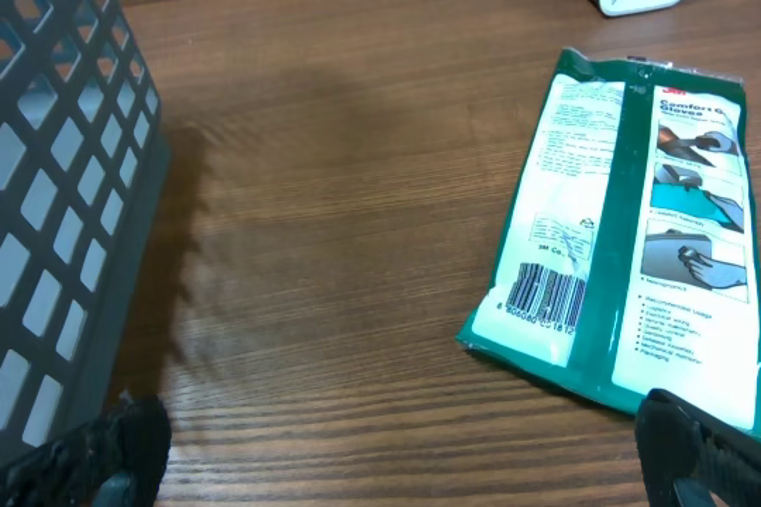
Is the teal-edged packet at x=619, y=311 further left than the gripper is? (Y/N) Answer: N.
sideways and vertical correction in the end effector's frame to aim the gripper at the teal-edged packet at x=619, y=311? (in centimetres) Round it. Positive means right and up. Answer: 11, -5
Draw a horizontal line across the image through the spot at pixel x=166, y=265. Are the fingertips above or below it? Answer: Below.
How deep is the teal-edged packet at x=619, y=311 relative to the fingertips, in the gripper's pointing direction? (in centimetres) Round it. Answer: 12
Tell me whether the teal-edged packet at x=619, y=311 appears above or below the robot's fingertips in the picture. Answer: Above.
